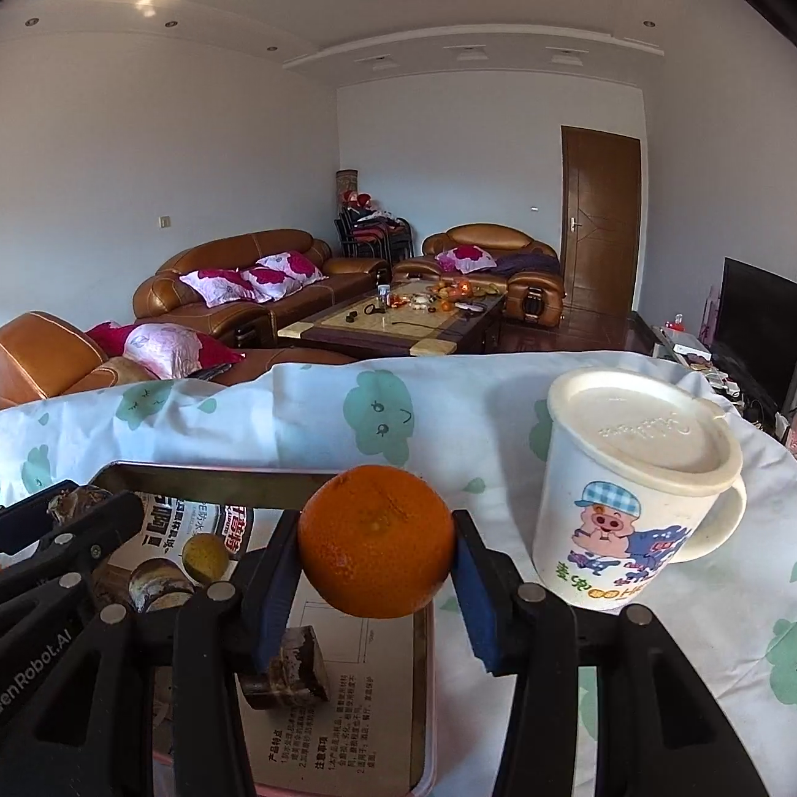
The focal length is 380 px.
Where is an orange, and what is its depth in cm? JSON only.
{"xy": [376, 535], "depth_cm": 9.3}
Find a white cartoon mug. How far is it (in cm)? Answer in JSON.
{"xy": [642, 488], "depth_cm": 10.5}
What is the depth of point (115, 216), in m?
1.82
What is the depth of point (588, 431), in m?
0.13
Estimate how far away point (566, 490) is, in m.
0.14
